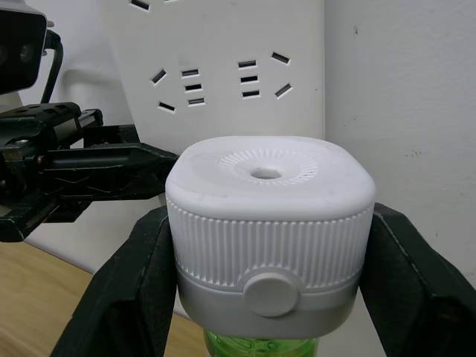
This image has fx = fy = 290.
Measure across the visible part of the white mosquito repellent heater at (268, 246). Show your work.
Real size ≈ 4.9 cm
Edge pixels: (174, 246), (366, 246)
Size in the image = 366 - 174 = 192 px
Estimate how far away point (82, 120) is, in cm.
17.0
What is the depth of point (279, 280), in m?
0.067
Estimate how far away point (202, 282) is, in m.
0.072
